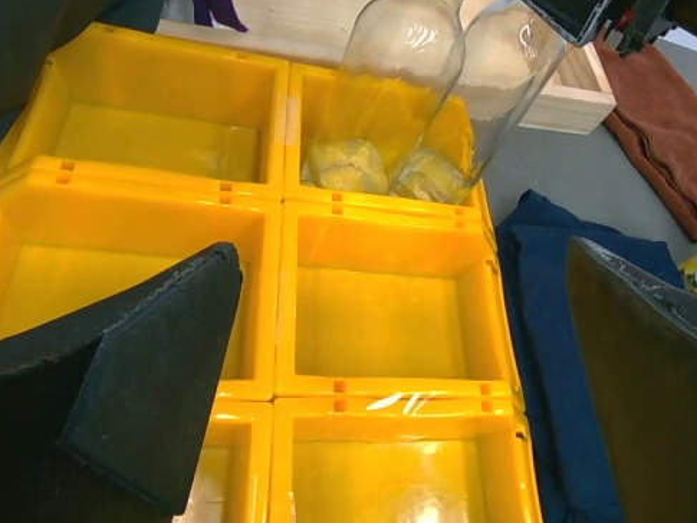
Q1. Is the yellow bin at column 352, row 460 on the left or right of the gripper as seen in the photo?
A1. left

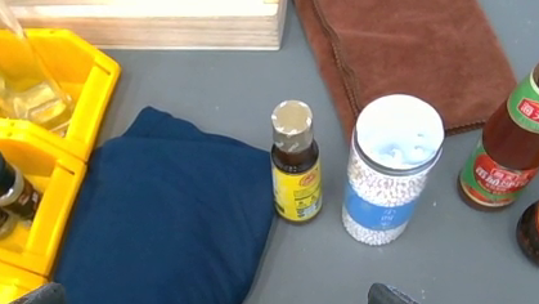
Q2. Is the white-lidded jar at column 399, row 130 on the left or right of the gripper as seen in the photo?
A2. right

